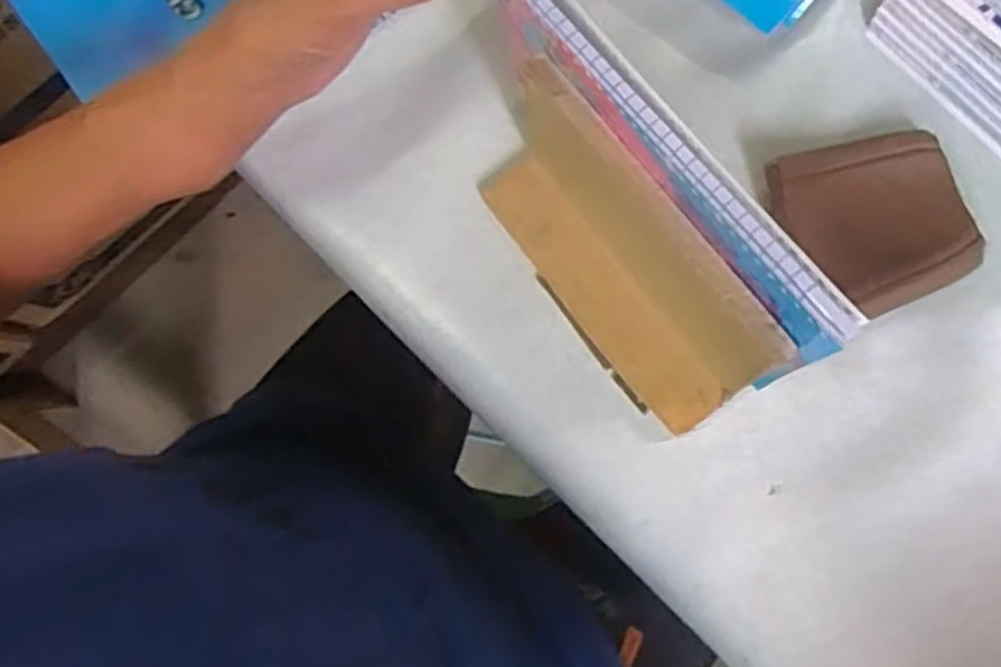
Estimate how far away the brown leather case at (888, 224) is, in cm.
41.5
